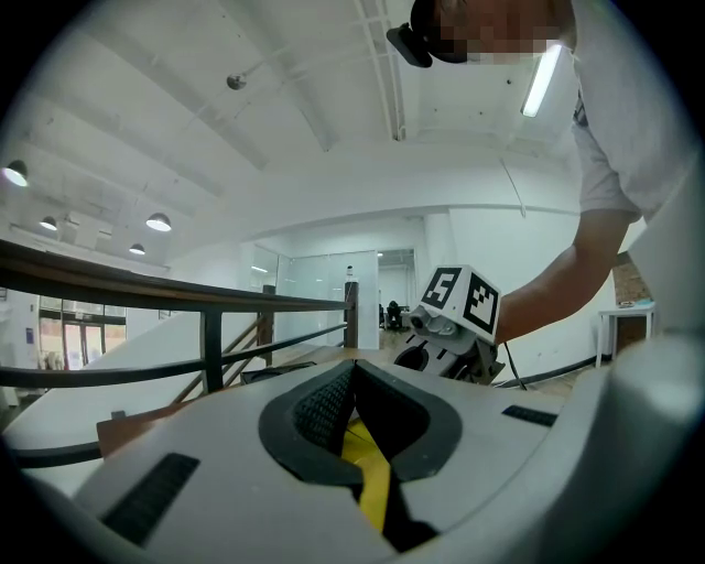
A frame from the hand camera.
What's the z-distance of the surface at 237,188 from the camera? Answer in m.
Maybe 3.294 metres.
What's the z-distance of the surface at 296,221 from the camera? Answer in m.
Maybe 2.624 metres.
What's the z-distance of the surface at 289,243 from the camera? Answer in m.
Maybe 4.662 metres.
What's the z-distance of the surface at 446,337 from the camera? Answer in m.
Maybe 0.166 metres.
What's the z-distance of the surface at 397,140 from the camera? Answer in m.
Maybe 2.319 metres.
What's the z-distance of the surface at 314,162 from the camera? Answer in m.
Maybe 2.720 metres.
